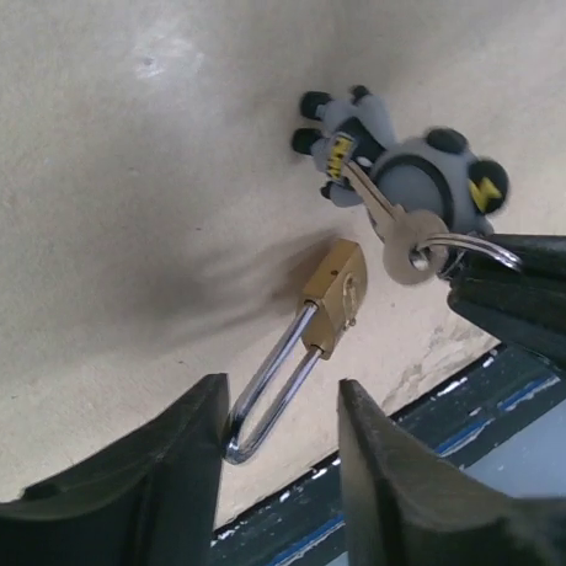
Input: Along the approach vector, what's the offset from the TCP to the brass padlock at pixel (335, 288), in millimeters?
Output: Approximately 25 mm.
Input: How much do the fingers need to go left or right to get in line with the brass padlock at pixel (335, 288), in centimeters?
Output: About 1.6 cm right, I think.
